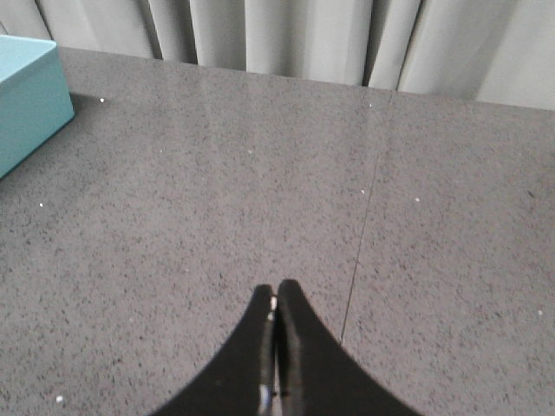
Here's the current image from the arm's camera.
Between the spot at (416, 70) and the spot at (431, 347), the lens is nearest to the spot at (431, 347).
Judging by eye, the spot at (468, 311) is 36.8 centimetres from the camera.
Judging by eye, the spot at (35, 155) is 53.5 centimetres from the camera.
In camera coordinates, the spot at (187, 323) has a depth of 36.3 centimetres.
The distance from the camera to the spot at (175, 168) comes out to 51.3 centimetres.
